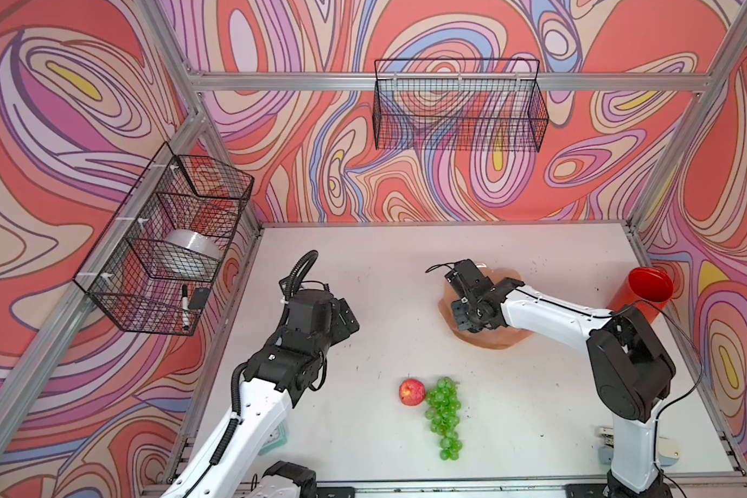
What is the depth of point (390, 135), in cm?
106.9
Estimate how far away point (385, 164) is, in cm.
112.2
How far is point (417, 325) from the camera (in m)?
1.02
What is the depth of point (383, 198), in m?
1.21
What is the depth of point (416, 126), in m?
1.04
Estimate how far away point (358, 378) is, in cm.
93.0
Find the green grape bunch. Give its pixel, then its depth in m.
(442, 400), 0.825 m
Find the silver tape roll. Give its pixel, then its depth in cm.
(185, 254), 71.2 cm
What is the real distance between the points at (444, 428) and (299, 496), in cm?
29.6
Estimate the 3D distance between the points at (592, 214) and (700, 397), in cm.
60.2
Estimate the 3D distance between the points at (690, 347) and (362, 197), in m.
0.99
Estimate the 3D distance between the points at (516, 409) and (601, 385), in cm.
37.4
